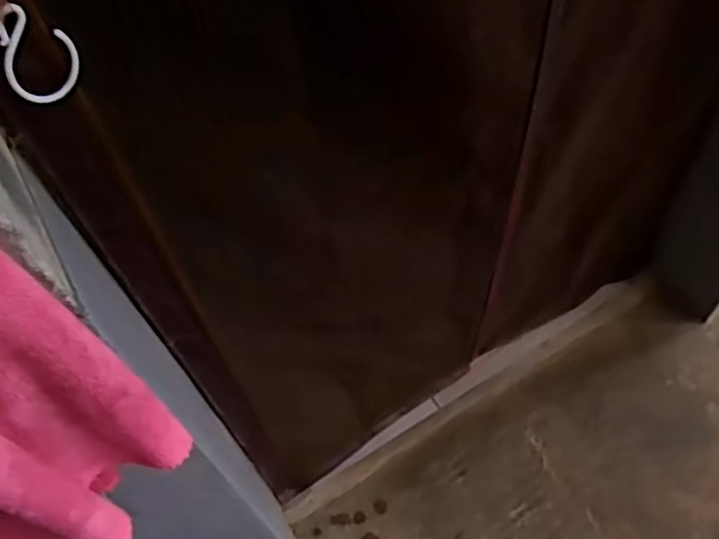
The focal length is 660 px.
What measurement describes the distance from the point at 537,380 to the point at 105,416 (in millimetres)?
1253

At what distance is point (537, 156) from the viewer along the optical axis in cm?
82.3

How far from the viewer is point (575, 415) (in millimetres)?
1392

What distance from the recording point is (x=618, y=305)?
148.1 centimetres

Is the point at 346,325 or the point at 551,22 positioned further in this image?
the point at 346,325

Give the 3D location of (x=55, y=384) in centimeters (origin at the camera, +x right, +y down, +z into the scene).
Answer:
(-12.0, 4.5, 25.6)

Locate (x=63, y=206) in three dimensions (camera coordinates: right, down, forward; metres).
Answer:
(-0.233, -0.049, 0.516)

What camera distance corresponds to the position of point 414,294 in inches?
38.56

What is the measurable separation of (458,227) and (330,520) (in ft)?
2.274

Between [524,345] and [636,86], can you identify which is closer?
[636,86]

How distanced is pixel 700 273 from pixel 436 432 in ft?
1.992

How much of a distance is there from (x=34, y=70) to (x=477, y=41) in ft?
1.270

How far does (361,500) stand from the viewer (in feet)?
4.249

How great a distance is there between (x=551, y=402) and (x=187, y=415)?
34.45 inches

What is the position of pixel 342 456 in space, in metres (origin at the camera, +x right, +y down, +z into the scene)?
(-0.034, 0.371, 1.296)

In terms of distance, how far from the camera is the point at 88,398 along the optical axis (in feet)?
0.878

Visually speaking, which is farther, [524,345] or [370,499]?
[524,345]

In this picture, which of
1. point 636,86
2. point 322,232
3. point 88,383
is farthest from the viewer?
point 636,86

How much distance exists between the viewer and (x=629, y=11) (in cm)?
75.7

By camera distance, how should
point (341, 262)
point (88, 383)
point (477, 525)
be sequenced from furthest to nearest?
1. point (477, 525)
2. point (341, 262)
3. point (88, 383)

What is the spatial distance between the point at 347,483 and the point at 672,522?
62.5 centimetres

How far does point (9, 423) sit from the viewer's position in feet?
0.837

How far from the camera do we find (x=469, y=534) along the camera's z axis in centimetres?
124.2
